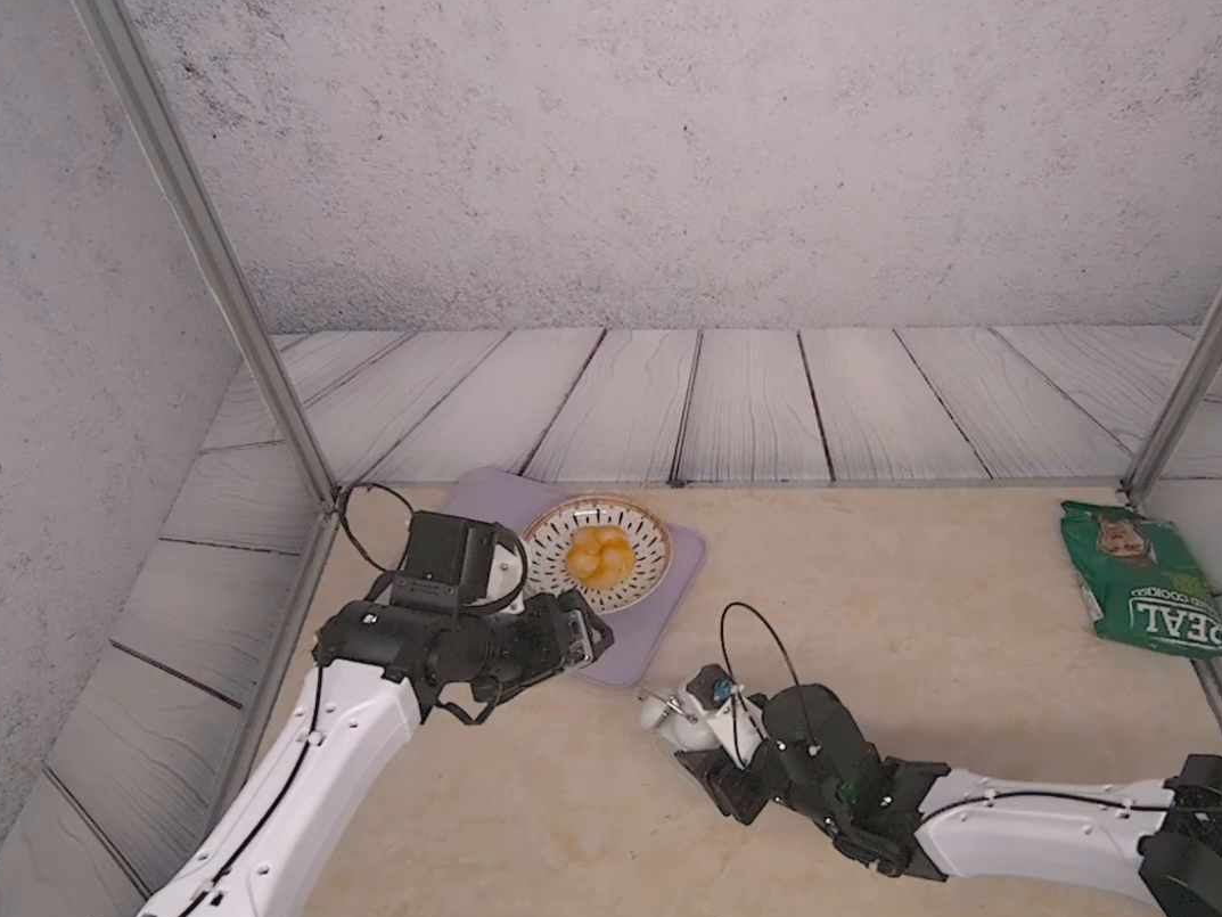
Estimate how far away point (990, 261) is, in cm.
101.0
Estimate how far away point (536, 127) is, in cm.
89.6
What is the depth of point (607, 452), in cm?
122.9
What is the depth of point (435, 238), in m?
0.989
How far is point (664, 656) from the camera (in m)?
1.057
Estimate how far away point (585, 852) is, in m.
0.896
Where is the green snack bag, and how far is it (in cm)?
(1146, 586), 106.0 cm
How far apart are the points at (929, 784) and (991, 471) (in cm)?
73.0
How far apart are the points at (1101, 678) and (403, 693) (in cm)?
84.3
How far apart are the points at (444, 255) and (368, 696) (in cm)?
65.2
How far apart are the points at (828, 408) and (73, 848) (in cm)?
95.9
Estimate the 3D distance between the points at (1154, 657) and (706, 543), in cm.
57.2
